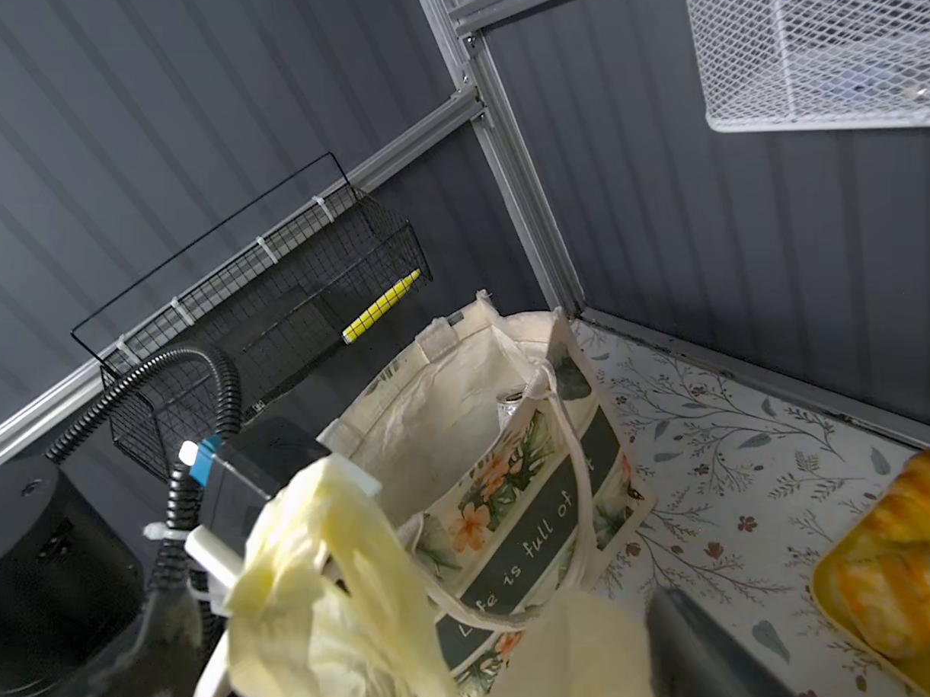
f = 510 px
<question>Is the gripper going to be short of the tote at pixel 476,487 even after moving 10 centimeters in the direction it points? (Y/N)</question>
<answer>Y</answer>
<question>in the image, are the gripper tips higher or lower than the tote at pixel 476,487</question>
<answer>lower</answer>
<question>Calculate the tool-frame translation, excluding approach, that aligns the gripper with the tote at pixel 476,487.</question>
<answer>right: 4.3 centimeters; down: 20.3 centimeters</answer>
